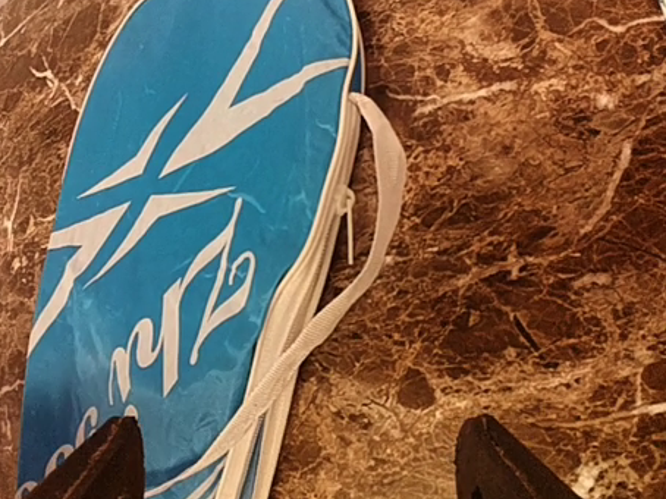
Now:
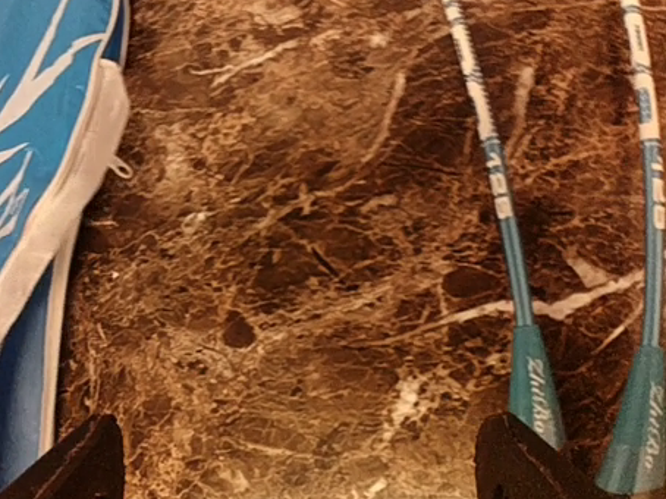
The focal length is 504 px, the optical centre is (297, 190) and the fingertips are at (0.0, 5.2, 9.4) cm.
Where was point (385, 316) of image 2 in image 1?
[579, 399]
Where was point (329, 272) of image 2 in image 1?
[529, 345]
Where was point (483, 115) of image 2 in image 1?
out of view
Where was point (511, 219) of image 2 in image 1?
out of view
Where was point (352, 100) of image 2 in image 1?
[575, 163]
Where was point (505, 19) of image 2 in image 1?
out of view
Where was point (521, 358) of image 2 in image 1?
out of view
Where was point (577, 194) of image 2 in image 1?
out of view
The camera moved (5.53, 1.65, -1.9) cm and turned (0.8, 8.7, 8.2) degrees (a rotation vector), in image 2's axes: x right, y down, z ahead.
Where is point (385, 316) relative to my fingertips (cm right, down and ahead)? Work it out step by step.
Same point in image 1: (579, 399)
Lens distortion: too large to triangulate
Estimated depth ~ 18.5 cm
Right of the camera ~ 3.3 cm
Down from the camera ~ 4.8 cm
From the fingertips = (right, down, depth) - fingertips = (3.3, 4.8, 18.5) - (0.0, 5.2, 9.4) = (3.3, -0.4, 9.1) cm
Between the fingers? no
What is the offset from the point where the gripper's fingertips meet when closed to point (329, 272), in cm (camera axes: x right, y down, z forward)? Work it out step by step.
Same point in image 1: (529, 345)
Lens distortion: too large to triangulate
Estimated depth ~ 19.9 cm
Right of the camera = (x - centre x) * depth / focal length = (329 - 297) * 19.9 / 504 = 1.3 cm
Down from the camera = (y - centre y) * depth / focal length = (272 - 190) * 19.9 / 504 = 3.2 cm
From the fingertips = (right, down, depth) - fingertips = (1.3, 3.2, 19.9) - (0.0, 5.2, 9.4) = (1.3, -2.0, 10.5) cm
Between the fingers? no
